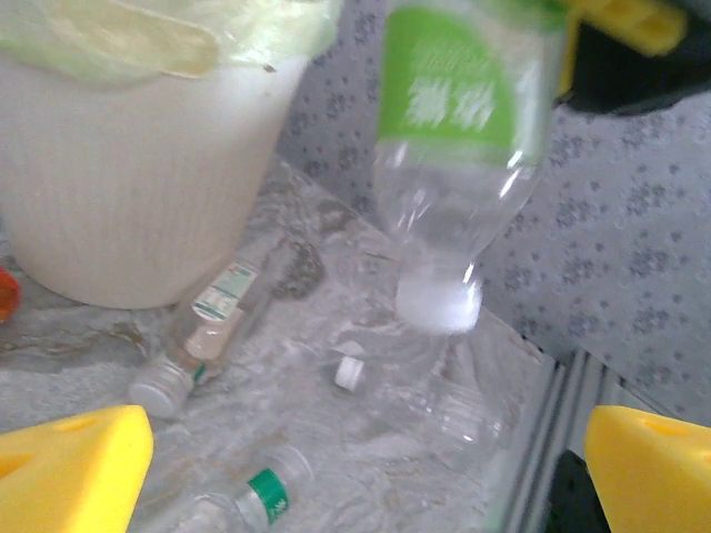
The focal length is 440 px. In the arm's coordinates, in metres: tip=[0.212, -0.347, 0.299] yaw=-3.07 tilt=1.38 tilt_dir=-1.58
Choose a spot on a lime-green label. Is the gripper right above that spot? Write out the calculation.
Lime-green label: at (446, 88)
Spot straight below the gripper: below the image
Offset right in the image ≈ 0.005 m
Offset up in the image ≈ 0.087 m
Image right, in the arm's axes = (cos(yaw), sin(yaw)) = (cos(-3.07), sin(-3.07)) = (-0.997, -0.072)
Image up, in the arm's axes = (-sin(yaw), cos(yaw)) = (0.072, -0.997)
Move = offset right × image right + offset up × image up = 0.005 × (-0.997, -0.072) + 0.087 × (0.072, -0.997) = (0.001, -0.087) m
Target = tip + move = (0.212, -0.347) + (0.001, -0.087) = (0.213, -0.434) m
Distance to move = √(0.001² + (-0.087)²) = 0.087 m
Lined up (within 0.02 m)? 0.087 ≥ 0.02, so no
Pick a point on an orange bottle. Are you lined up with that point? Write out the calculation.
Orange bottle: at (8, 285)
Spot straight below the gripper: below the image
Offset right in the image ≈ -0.211 m
Offset up in the image ≈ 0.205 m
Image right, in the arm's axes = (cos(yaw), sin(yaw)) = (cos(-3.07), sin(-3.07)) = (-0.997, -0.072)
Image up, in the arm's axes = (-sin(yaw), cos(yaw)) = (0.072, -0.997)
Move = offset right × image right + offset up × image up = -0.211 × (-0.997, -0.072) + 0.205 × (0.072, -0.997) = (0.225, -0.189) m
Target = tip + move = (0.212, -0.347) + (0.225, -0.189) = (0.437, -0.536) m
Distance to move = √(0.225² + (-0.189)²) = 0.294 m
Lined up (within 0.02 m)? 0.294 ≥ 0.02, so no
